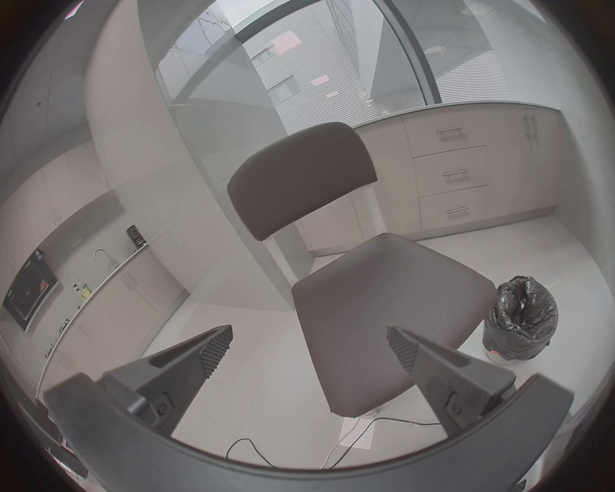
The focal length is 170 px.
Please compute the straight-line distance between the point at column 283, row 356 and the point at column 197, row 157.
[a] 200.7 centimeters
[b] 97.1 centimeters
b

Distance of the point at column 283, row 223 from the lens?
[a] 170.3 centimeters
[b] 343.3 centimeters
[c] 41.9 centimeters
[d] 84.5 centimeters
c

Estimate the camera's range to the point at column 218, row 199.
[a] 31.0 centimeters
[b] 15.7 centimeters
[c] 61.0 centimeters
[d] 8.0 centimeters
c

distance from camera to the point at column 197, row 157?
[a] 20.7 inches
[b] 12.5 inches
a

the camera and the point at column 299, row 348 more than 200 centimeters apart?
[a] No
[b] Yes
a

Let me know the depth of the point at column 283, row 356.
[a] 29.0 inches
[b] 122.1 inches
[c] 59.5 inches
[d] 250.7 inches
a

